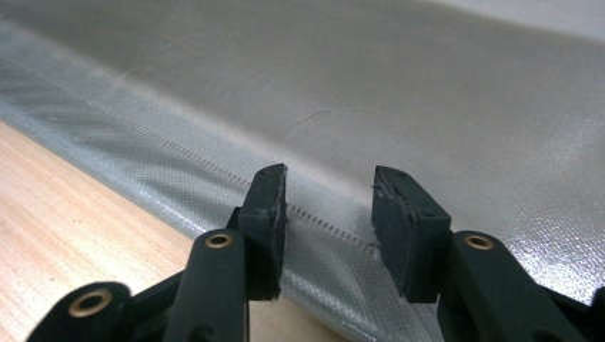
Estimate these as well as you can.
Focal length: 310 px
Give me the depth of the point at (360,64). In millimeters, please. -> The point at (360,64) sits about 174 millimeters away.
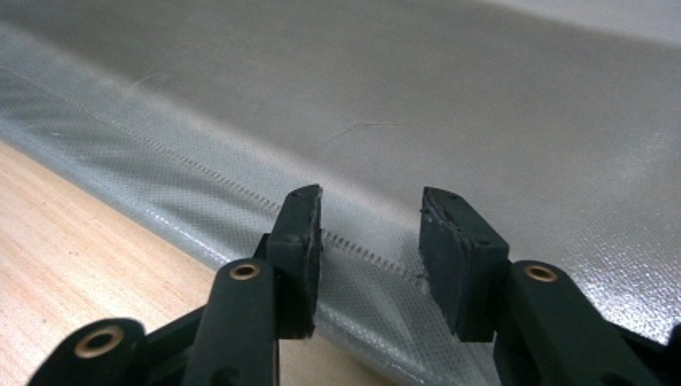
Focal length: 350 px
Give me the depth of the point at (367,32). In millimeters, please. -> The point at (367,32) sits about 182 millimeters away.
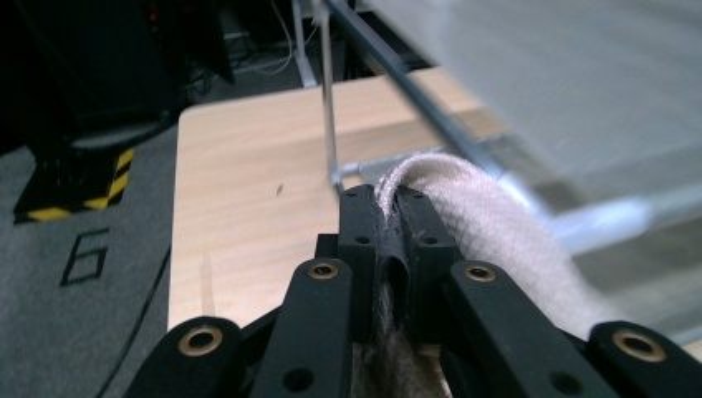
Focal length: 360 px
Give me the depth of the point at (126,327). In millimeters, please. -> The point at (126,327) sits about 962 millimeters away.
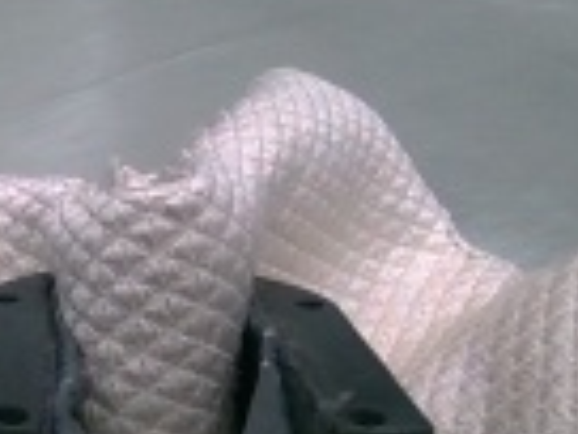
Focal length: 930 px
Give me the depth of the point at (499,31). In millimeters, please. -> The point at (499,31) sits about 220 millimeters away.
